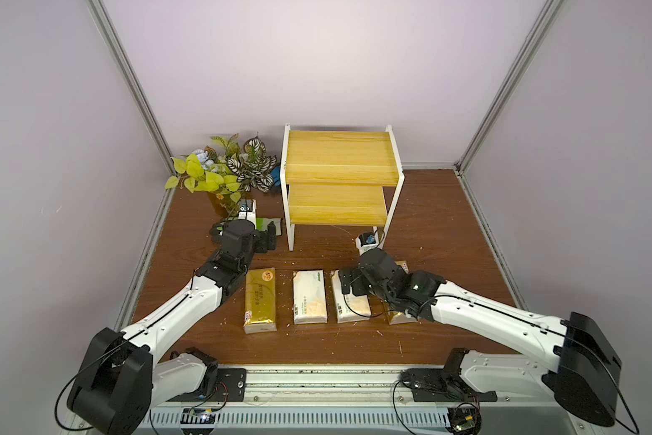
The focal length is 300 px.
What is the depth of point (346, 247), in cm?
100.4
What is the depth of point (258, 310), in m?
0.797
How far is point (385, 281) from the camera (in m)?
0.597
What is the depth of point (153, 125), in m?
1.083
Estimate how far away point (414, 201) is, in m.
1.130
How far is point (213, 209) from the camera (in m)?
1.091
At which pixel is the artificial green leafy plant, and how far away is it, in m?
(227, 166), 0.849 m
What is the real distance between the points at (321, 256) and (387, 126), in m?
0.449
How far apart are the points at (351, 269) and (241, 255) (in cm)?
26.4
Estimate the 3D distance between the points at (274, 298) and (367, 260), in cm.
33.0
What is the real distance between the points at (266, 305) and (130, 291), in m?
0.478
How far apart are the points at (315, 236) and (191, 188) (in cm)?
43.1
